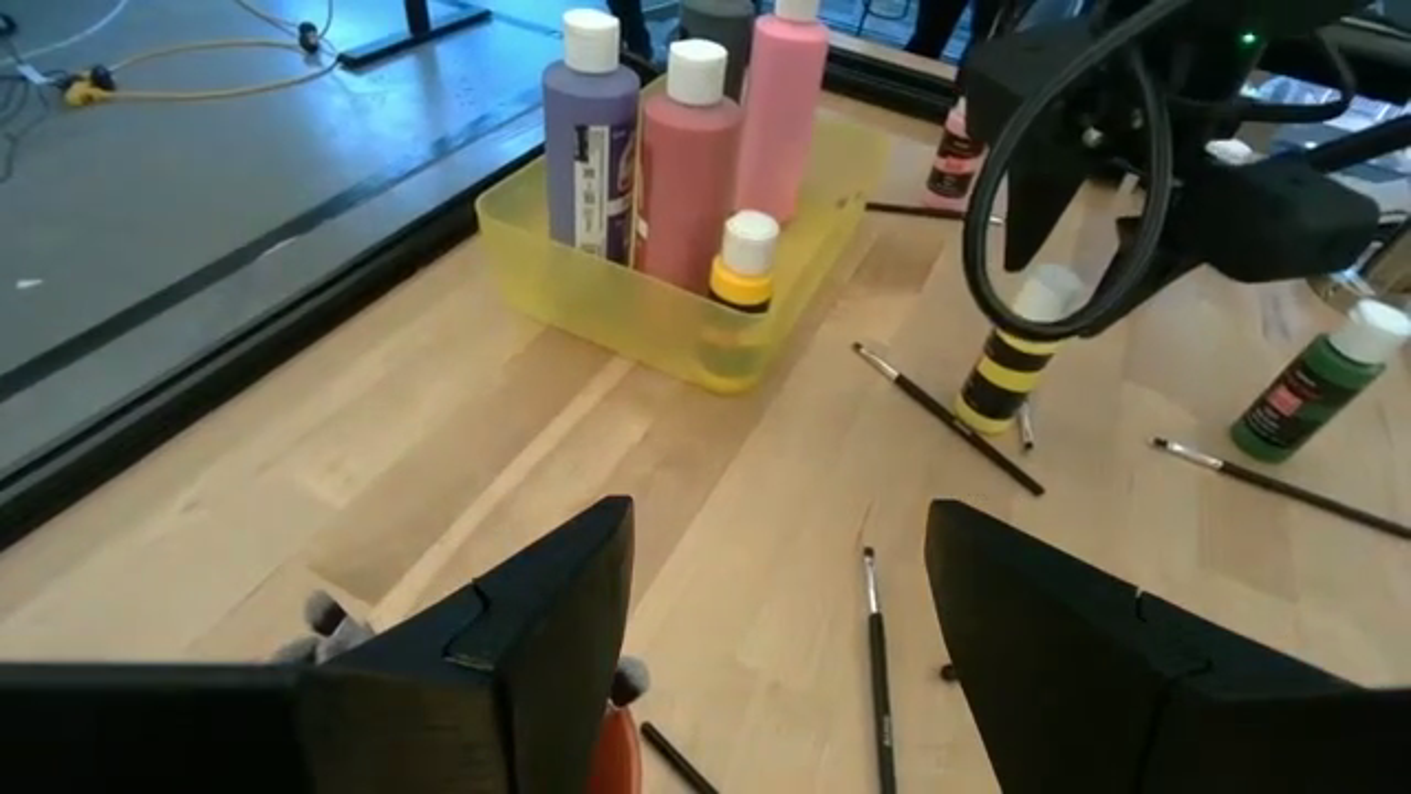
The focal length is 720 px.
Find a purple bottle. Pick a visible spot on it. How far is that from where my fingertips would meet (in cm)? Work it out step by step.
Where the fingertips would meet: pixel (778, 528), depth ≈ 11.0 cm
Purple bottle: pixel (589, 84), depth ≈ 35.2 cm
Forward = object depth - fingertip depth = 35.2 - 11.0 = 24.2 cm
Right of the fingertips ≈ -7.1 cm
Down from the fingertips ≈ -17.7 cm
Distance = √(forward² + right² + down²) = √(24.2² + (-7.1)² + (-17.7)²) = 30.8 cm
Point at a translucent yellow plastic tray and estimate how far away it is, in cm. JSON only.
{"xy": [713, 345], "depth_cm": 37.9}
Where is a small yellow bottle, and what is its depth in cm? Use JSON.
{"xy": [1002, 382], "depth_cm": 38.4}
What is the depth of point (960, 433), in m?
0.41
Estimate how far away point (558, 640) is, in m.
0.07
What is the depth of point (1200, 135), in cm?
28.0
